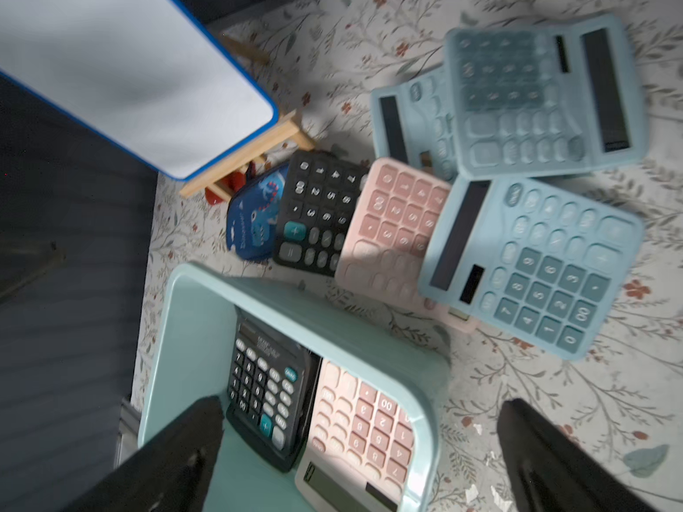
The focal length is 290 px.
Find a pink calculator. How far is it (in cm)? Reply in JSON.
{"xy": [403, 195], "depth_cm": 26.5}
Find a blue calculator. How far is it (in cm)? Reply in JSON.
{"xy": [532, 253], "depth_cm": 24.7}
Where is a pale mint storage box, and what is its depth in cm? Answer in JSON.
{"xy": [187, 376], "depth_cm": 33.6}
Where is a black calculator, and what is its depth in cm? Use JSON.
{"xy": [321, 191], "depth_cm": 31.4}
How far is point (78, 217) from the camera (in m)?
0.529
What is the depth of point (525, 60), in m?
0.247
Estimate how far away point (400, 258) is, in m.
0.274
